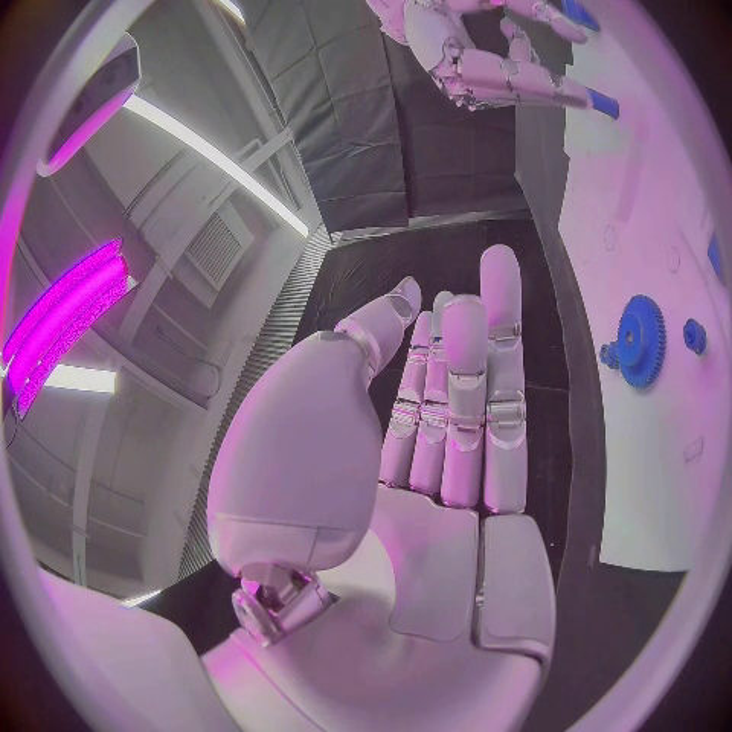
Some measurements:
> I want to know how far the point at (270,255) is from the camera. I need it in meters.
1.67 metres
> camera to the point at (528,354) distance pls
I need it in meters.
0.64 metres
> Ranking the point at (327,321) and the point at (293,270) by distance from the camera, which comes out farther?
The point at (293,270)
